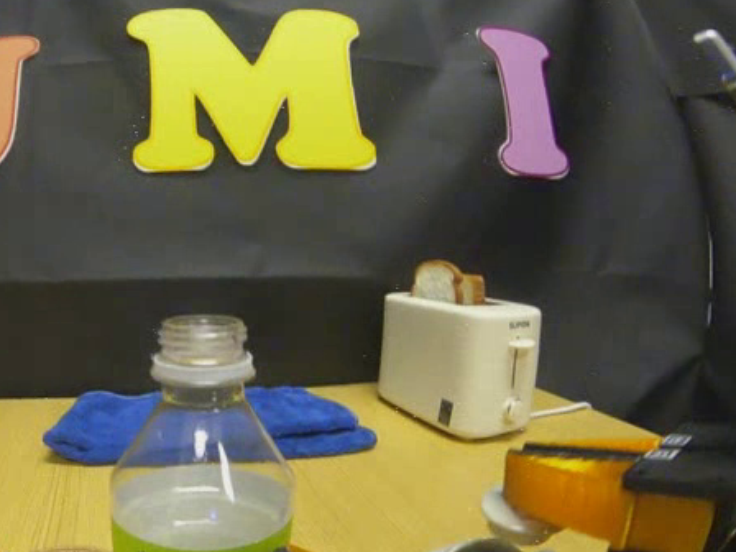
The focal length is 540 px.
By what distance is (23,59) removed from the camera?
1.887 feet

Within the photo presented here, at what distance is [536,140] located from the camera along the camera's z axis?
33.58 inches

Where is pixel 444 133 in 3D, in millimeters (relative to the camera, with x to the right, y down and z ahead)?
(133, -241, 781)

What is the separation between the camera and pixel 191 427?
0.128 metres

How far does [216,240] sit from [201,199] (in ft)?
0.210

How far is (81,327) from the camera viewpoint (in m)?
0.573

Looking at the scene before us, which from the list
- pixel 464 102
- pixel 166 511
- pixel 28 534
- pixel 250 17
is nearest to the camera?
pixel 166 511

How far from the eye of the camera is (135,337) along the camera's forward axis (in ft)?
1.968

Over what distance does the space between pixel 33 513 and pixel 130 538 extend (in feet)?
0.851

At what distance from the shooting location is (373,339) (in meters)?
0.738

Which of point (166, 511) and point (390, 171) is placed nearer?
point (166, 511)

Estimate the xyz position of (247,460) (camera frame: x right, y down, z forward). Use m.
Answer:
(-0.030, 0.056, 0.130)

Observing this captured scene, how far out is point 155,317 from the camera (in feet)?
2.000

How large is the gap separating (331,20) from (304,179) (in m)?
0.304

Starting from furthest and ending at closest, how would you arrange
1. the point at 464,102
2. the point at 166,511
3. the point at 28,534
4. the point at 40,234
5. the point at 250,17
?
the point at 464,102, the point at 250,17, the point at 40,234, the point at 28,534, the point at 166,511

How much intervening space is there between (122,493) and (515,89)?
0.915 meters

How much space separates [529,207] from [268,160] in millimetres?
434

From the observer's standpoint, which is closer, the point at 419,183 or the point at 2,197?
the point at 2,197

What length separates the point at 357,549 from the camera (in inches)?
12.05

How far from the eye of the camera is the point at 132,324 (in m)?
0.599

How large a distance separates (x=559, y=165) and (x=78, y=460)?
866 mm

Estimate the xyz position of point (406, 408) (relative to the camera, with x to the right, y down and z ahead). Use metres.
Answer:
(0.053, 0.173, 0.615)

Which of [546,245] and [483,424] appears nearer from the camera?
[483,424]
